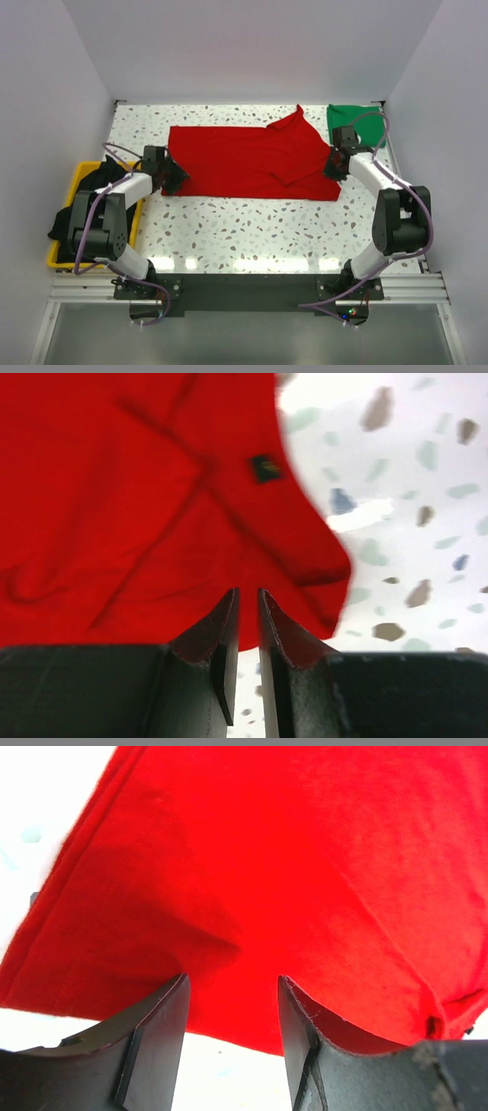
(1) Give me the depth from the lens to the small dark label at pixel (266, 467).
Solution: Its depth is about 17.1 centimetres.
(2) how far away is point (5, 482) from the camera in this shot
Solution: 19.4 centimetres or so.
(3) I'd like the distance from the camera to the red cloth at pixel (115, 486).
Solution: 18.6 centimetres.
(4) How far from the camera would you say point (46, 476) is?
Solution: Roughly 19.0 centimetres from the viewpoint.
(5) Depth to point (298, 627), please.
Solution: Point (298, 627) sits about 9.7 centimetres away.
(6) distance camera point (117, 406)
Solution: Looks like 16.9 centimetres.
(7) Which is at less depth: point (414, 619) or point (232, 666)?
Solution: Point (232, 666) is closer to the camera.
